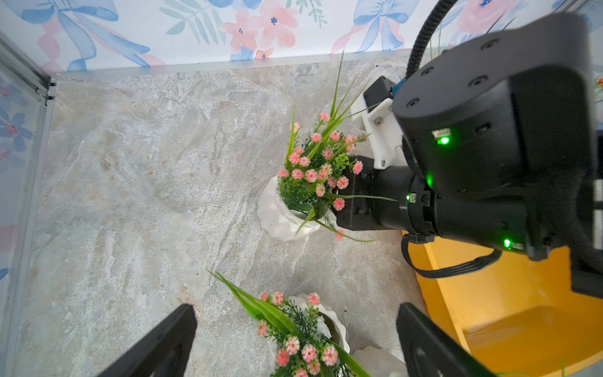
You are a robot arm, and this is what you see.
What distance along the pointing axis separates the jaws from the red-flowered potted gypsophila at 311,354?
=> Approx. 1.1 in
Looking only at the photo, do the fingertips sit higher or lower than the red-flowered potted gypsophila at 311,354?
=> Higher
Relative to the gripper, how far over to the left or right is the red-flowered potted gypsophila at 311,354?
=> 0.4 in to the right
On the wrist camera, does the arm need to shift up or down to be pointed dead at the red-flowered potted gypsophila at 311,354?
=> Down
